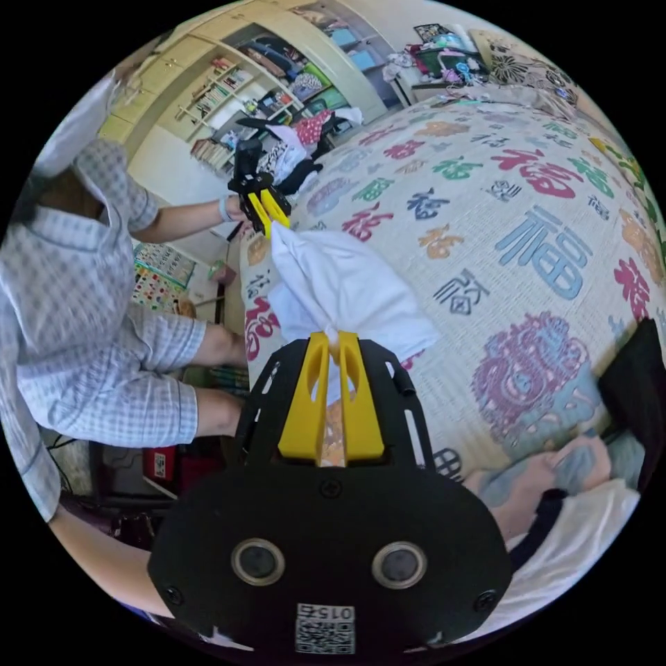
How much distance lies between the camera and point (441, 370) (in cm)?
19.3

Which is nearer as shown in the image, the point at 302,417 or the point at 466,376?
the point at 302,417

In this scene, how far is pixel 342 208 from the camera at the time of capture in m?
0.389

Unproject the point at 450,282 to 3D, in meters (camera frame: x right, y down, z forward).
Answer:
(0.144, -0.068, 0.213)

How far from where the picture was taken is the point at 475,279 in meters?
0.194

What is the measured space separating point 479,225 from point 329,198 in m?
0.384

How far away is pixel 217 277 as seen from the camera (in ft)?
5.307

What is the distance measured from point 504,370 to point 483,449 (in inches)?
3.30

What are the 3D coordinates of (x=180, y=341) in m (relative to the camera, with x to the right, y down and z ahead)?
(-0.423, 0.011, 0.439)

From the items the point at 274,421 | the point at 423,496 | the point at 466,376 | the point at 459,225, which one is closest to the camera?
the point at 423,496

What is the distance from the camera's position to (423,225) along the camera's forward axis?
0.256 m

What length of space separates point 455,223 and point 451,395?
0.240 m

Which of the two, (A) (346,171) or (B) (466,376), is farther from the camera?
(A) (346,171)

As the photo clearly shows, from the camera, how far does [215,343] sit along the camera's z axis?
1.785 ft

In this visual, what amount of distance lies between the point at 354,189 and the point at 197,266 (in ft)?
6.315

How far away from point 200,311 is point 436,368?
172.5 centimetres

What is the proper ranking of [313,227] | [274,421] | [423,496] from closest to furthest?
[423,496] → [274,421] → [313,227]

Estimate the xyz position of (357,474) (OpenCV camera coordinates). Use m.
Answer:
(0.007, 0.039, 0.048)

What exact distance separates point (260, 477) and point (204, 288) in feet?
6.551

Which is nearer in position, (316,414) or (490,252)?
(316,414)

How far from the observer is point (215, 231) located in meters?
2.142

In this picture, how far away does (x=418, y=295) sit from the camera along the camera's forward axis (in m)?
0.234

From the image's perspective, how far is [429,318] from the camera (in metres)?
0.218
